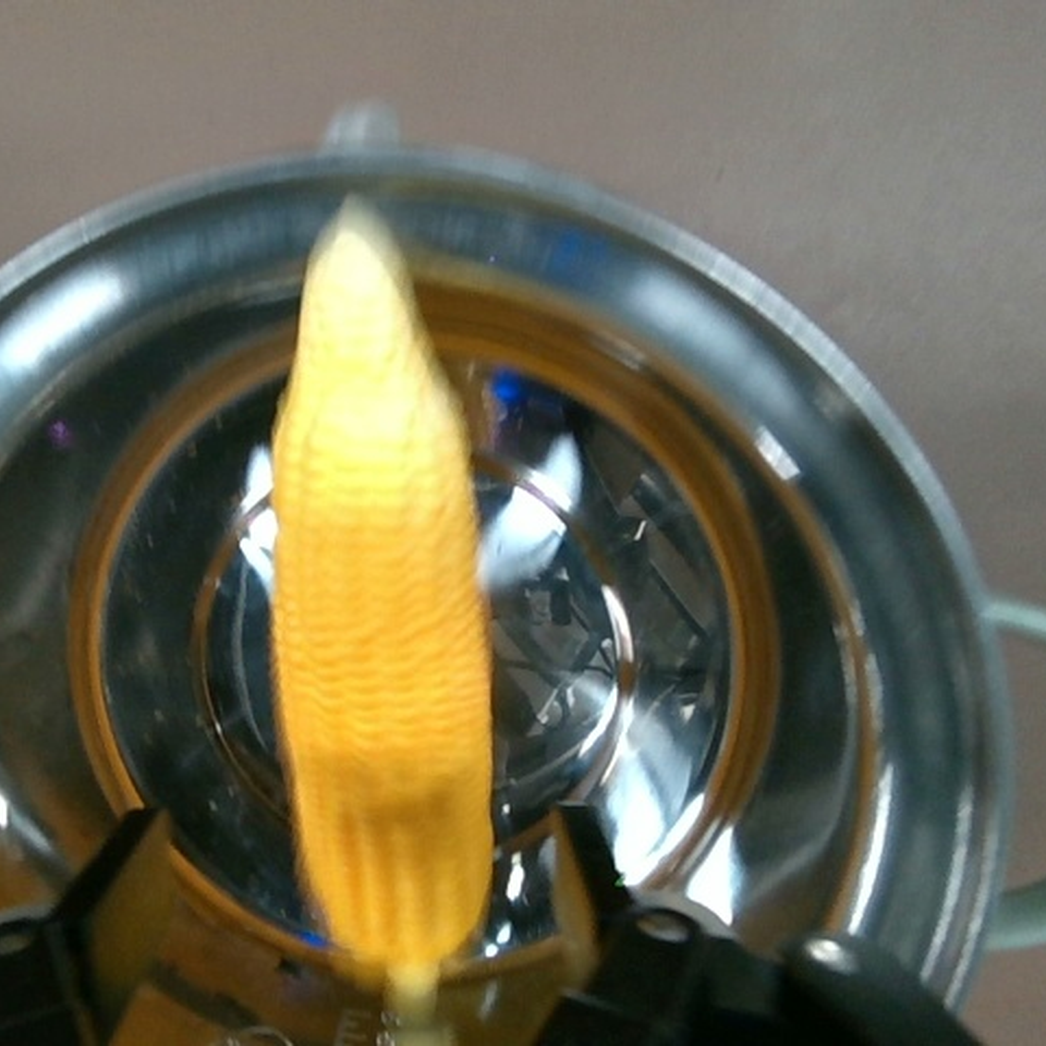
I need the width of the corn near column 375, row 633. 4.4 cm.
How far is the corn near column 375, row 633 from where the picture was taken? 16.6 cm.
